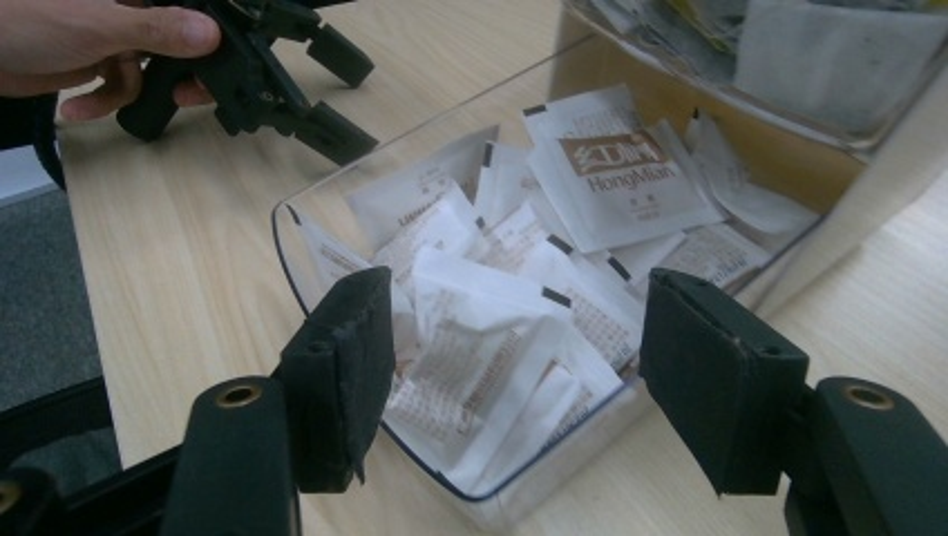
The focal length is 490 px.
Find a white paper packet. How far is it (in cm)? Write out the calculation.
Position in the image: (390, 202)
Endpoints: (359, 223), (482, 157)
Apparent span = √((482 - 359)² + (223 - 157)²) = 140 px
Physical span ≈ 5.6 cm
Depth = focal length · physical span / apparent span = 490 · 5.6 / 140 = 19.6 cm
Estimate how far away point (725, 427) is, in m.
0.074
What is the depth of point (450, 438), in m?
0.136
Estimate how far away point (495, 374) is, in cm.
13.9
